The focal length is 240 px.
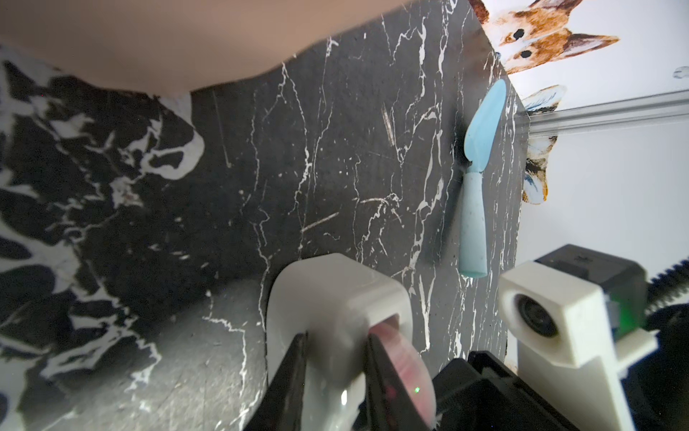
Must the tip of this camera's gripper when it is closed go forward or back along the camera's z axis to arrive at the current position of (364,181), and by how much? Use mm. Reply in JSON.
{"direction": "forward", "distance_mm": 55}

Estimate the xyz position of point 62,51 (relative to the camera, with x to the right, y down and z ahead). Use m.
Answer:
(-0.073, -0.040, 0.064)

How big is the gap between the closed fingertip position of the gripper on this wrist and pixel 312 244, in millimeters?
48

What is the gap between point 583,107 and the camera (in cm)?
44.3

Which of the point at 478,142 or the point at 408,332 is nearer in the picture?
the point at 408,332

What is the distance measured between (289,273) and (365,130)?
0.297 ft

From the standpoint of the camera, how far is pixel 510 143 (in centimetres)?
36.3

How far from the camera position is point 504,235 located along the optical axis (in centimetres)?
37.7

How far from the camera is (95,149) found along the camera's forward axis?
0.070 m

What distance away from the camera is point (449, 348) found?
266 mm

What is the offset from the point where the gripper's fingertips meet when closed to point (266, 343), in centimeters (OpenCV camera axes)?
(-3.3, 0.8, 1.8)

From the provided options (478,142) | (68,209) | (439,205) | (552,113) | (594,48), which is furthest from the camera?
(552,113)

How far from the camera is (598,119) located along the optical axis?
437 millimetres

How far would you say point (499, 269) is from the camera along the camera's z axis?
37.7cm

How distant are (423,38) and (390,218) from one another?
129 mm

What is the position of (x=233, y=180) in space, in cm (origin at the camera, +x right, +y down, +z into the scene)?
(-4.1, -1.1, 9.7)

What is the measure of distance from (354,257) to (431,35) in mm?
171

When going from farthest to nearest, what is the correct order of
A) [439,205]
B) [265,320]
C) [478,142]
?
[478,142], [439,205], [265,320]

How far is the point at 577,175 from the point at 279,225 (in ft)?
1.994

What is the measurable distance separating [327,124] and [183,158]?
0.069 m

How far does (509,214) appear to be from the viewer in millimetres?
389

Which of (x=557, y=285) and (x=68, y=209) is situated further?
(x=557, y=285)

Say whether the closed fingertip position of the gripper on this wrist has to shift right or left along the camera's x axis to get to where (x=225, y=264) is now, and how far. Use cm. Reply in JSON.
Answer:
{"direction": "left", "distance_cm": 4.5}

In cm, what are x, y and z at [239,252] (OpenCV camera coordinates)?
(-4.1, 1.6, 10.1)

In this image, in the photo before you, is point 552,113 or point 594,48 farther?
point 552,113

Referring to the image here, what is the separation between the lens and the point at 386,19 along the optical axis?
0.150 meters
